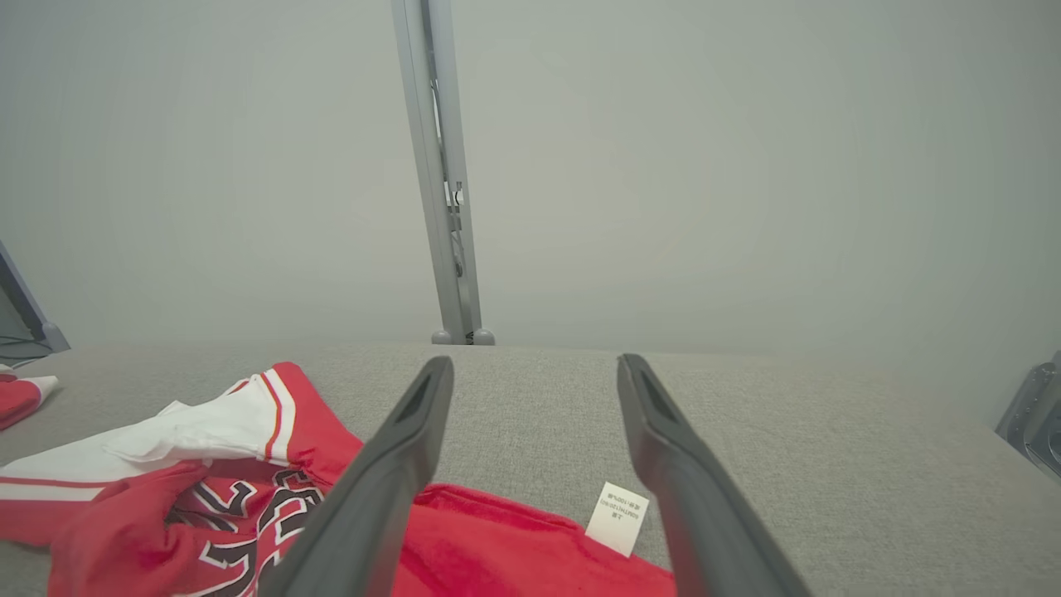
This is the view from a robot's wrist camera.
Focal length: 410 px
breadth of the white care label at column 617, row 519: 25 millimeters.
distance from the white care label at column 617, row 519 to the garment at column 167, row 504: 236 millimeters.
